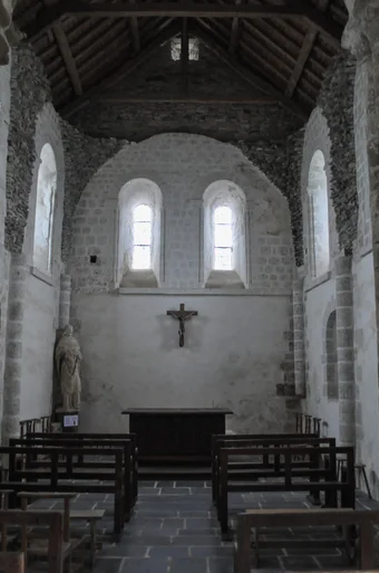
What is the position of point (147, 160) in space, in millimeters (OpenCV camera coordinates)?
(-958, -2886, 13827)

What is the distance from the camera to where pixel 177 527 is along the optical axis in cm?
673

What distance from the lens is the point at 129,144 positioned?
1381cm

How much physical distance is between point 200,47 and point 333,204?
574 cm

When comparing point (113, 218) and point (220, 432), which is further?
point (113, 218)

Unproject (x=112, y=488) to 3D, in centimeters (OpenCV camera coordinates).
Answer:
(-82, 213, 641)

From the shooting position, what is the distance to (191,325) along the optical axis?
13301 millimetres

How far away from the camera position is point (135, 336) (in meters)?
13.2

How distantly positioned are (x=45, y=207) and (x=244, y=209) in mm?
4453

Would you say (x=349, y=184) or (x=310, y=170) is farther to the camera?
(x=310, y=170)

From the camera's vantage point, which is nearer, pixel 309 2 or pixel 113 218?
pixel 309 2

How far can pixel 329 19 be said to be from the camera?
9.99m

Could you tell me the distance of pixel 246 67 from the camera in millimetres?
13687

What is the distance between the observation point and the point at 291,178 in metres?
13.6

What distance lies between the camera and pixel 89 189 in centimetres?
1371

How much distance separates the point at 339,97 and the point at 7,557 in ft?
31.5

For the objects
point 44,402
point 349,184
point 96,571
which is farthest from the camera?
point 44,402

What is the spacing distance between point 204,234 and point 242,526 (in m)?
10.7

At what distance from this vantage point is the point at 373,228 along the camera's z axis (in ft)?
16.3

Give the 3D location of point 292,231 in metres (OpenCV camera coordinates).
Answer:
(2.32, -1.23, 13.57)

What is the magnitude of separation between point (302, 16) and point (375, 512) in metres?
8.87

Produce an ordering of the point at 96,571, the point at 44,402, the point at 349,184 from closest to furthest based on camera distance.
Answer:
the point at 96,571 < the point at 349,184 < the point at 44,402

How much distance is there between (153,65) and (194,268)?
4.79 meters
